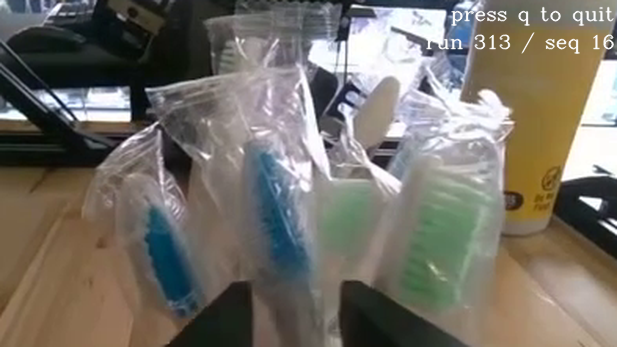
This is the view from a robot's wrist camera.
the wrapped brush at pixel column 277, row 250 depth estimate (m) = 0.121
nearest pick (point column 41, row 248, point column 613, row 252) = point column 41, row 248
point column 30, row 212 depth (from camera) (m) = 0.441
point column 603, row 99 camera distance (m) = 3.578
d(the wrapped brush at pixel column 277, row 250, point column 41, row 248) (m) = 0.340
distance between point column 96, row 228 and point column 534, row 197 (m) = 0.388
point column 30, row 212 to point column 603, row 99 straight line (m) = 3.850
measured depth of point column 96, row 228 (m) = 0.425
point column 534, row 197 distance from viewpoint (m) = 0.473
